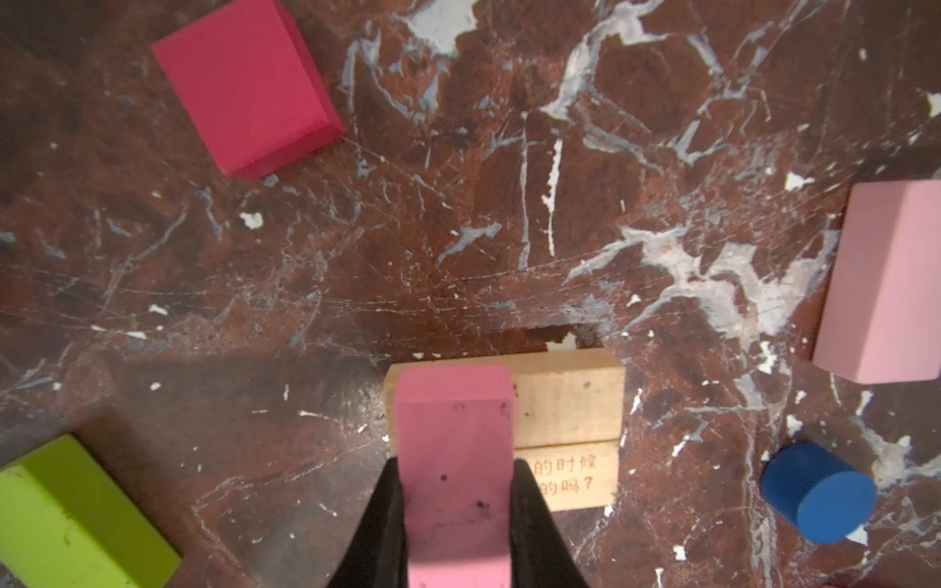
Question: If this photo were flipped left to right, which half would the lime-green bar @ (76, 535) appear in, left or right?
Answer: Right

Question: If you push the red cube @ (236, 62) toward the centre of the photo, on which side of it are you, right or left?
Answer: Left

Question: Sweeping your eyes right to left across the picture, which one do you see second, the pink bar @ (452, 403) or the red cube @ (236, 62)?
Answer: The red cube

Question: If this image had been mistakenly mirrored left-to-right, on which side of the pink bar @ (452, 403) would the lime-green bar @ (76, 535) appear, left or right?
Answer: Right

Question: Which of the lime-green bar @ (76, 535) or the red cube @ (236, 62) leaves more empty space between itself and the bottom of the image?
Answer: The red cube

